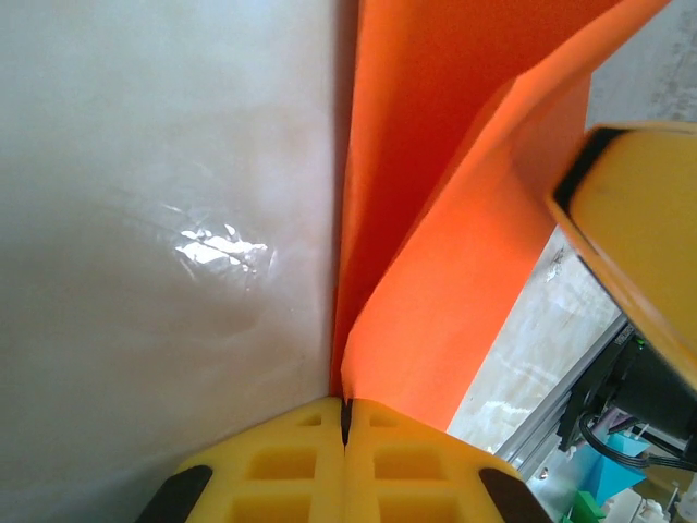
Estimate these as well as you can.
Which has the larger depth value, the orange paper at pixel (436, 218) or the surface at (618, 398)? The surface at (618, 398)
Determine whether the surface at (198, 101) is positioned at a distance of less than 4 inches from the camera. Yes
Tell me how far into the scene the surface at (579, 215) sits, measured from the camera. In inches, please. Around 2.6 inches
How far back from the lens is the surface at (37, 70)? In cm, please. Around 3.8 centimetres
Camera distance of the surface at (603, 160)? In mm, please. Around 64 millimetres
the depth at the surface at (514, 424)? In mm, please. Around 215 millimetres
